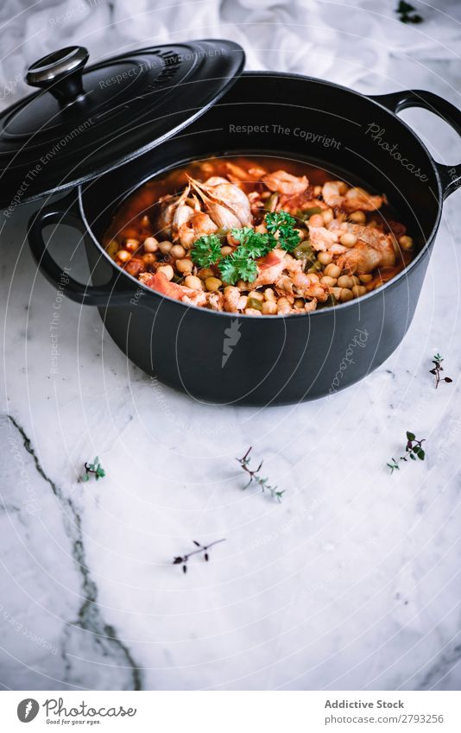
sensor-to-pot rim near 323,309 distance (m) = 0.699
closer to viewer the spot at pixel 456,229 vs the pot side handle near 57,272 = pot side handle near 57,272
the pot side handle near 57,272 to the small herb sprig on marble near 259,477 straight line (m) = 0.199
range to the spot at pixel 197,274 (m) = 0.836
